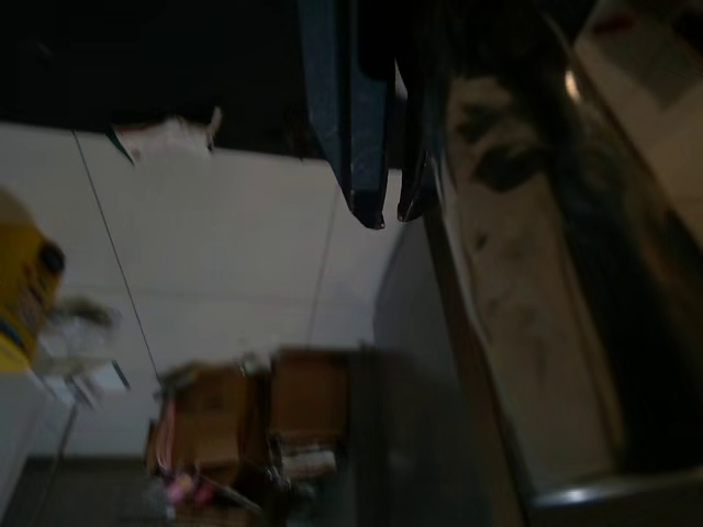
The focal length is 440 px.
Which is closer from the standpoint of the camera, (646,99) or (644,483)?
(644,483)

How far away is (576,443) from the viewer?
40mm

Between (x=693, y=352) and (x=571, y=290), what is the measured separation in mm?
12

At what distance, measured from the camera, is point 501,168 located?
0.158 ft

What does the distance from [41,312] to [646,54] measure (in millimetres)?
1345

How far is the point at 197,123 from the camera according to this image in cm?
78.4

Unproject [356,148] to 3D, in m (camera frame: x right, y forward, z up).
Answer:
(0.001, 0.071, 0.020)

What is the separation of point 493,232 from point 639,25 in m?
0.933

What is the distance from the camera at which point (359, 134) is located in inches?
2.68

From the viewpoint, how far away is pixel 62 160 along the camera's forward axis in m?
0.846

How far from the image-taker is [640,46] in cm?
75.5

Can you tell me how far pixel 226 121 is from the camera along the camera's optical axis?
2.607 feet

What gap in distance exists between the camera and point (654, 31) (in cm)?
73.9

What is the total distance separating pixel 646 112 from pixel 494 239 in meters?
1.019

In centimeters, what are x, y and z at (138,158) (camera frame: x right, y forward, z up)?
(-39.4, 80.0, 20.9)

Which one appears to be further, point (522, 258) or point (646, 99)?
point (646, 99)

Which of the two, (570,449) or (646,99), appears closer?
(570,449)

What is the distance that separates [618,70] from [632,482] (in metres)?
0.955

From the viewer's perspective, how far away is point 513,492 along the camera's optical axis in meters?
0.578

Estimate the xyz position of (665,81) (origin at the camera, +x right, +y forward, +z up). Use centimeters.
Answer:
(58.1, 79.7, 35.1)
